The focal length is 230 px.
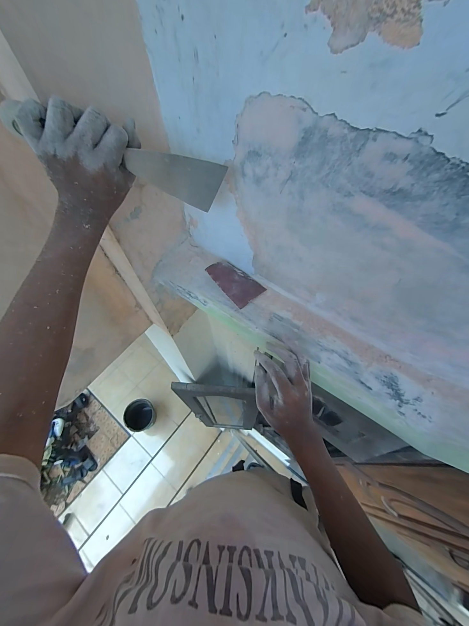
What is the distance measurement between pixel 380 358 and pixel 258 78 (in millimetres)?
380

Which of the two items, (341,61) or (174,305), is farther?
(174,305)

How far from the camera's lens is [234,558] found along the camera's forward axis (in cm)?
21.7

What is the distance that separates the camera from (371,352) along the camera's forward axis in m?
0.37

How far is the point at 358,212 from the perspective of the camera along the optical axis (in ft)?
0.82

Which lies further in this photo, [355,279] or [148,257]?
[148,257]

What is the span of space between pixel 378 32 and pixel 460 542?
1792mm

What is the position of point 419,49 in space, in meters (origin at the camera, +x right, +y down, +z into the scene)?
(0.122, -0.173, 0.154)

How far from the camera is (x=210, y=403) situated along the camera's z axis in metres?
2.44

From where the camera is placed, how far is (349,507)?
31.1 centimetres

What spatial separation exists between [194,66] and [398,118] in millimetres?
213

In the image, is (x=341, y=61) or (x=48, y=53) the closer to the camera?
(x=341, y=61)

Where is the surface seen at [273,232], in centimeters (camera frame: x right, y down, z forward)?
(5.8, -11.7, 34.2)

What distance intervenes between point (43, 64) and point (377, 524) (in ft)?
9.20

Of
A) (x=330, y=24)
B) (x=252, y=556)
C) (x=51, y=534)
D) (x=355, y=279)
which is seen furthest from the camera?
(x=355, y=279)

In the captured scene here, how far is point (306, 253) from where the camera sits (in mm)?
330

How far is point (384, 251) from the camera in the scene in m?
0.26

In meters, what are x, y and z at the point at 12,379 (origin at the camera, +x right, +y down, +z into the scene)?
(-0.206, 0.062, 0.218)

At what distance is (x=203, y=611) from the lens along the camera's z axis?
16.9 cm

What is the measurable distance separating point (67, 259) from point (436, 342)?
0.45 metres

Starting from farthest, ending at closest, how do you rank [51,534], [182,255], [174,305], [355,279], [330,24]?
[174,305] → [182,255] → [355,279] → [51,534] → [330,24]

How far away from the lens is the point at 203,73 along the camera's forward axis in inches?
9.72

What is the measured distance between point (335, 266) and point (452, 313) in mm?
134
